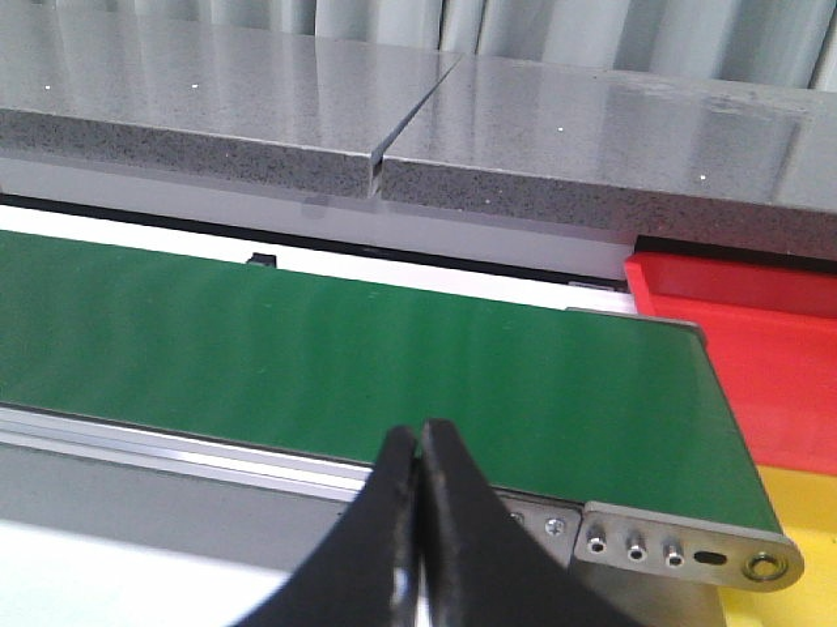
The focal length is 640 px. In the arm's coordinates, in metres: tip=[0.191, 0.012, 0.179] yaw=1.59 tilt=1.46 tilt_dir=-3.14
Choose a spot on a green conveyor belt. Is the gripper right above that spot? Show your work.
Green conveyor belt: pixel (573, 405)
Where the gripper would land: below the image
Error right in the image ~ 0.075 m
Error up in the image ~ 0.155 m
Image right, in the arm's axes = (cos(yaw), sin(yaw)) = (cos(1.59), sin(1.59)) = (-0.019, 1.000)
Image up, in the arm's axes = (-sin(yaw), cos(yaw)) = (-1.000, -0.019)
Move = error right * image right + error up * image up = 0.075 * (-0.019, 1.000) + 0.155 * (-1.000, -0.019) = (-0.156, 0.072) m
Goal = tip + move = (0.191, 0.012) + (-0.156, 0.072) = (0.035, 0.084) m
Length of the move = sqrt((-0.156)**2 + 0.072**2) = 0.172 m
Lined up (within 0.02 m)? 0.172 >= 0.02, so no
